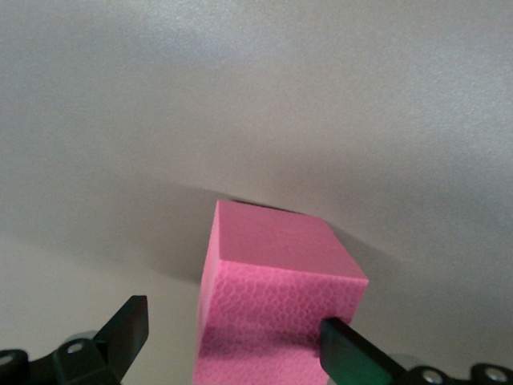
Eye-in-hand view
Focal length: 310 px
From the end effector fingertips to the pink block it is 57 millimeters.
